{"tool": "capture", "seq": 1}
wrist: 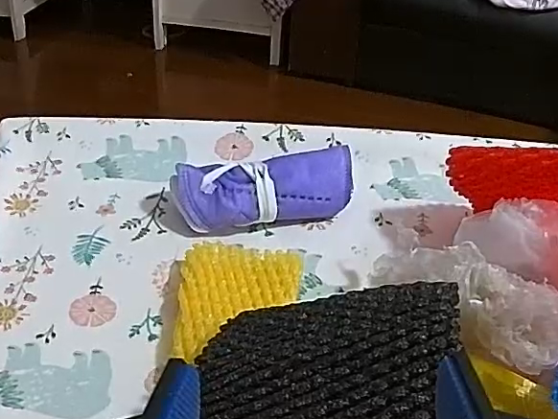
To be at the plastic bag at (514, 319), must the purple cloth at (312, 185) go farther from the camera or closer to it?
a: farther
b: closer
b: closer
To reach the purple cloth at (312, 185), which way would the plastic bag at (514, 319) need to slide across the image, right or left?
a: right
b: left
b: left
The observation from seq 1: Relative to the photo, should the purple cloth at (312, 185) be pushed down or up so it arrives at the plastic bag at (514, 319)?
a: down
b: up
a: down
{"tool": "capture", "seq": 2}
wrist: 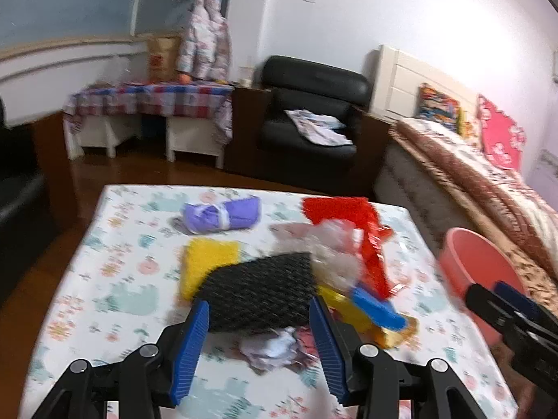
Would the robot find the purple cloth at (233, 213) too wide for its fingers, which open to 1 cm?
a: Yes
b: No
a: Yes
